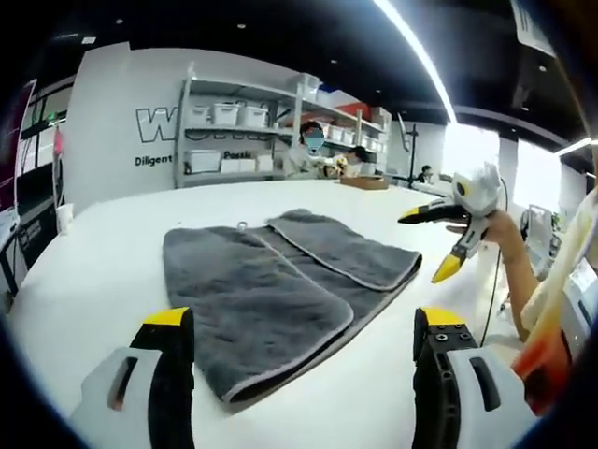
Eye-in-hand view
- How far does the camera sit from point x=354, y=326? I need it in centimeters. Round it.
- Close to 19 centimetres.
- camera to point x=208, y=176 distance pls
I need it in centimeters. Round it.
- 207 centimetres, roughly.
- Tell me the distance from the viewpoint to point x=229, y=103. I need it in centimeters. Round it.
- I'd say 224 centimetres.
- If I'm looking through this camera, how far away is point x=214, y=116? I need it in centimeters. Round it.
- Its depth is about 177 centimetres.
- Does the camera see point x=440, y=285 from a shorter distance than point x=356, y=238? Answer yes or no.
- Yes
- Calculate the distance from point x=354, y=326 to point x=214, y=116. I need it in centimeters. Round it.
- Estimated: 227 centimetres.
